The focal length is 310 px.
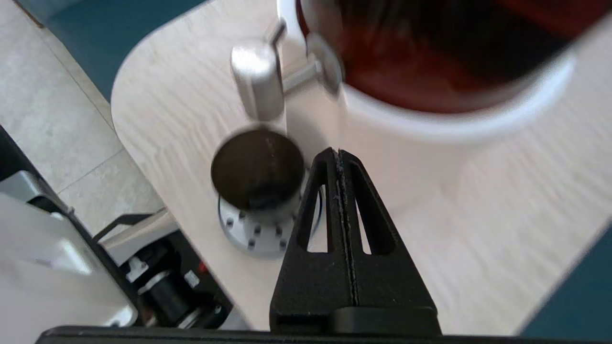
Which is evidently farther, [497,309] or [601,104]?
[601,104]

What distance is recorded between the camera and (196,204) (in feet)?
1.308

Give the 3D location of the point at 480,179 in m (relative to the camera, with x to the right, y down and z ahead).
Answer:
(0.235, 0.008, 0.413)

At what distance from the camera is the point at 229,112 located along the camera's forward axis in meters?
0.445

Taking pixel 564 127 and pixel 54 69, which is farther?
pixel 54 69

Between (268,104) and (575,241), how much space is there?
0.439 metres

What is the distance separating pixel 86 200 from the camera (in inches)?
45.02

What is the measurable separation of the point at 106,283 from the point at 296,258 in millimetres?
436

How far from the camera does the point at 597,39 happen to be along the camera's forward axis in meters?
0.495

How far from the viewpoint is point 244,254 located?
37.7 cm

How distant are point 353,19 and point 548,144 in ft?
1.394

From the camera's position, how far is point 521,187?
0.410 metres

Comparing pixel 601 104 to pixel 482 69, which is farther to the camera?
pixel 601 104

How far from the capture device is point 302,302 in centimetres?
6.9

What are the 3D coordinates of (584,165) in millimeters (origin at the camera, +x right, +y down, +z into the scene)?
(387, -12, 421)

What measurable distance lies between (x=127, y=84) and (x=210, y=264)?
303 mm

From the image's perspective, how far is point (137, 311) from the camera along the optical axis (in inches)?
16.51

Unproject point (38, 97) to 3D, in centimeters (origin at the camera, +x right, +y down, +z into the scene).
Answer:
(-115.0, -32.7, 128.8)

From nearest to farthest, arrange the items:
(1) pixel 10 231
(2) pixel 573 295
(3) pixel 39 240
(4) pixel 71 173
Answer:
(1) pixel 10 231, (3) pixel 39 240, (2) pixel 573 295, (4) pixel 71 173

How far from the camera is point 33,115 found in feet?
4.139

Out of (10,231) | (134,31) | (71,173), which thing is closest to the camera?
(10,231)

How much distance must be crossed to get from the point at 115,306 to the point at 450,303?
1.351ft

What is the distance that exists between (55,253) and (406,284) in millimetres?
441
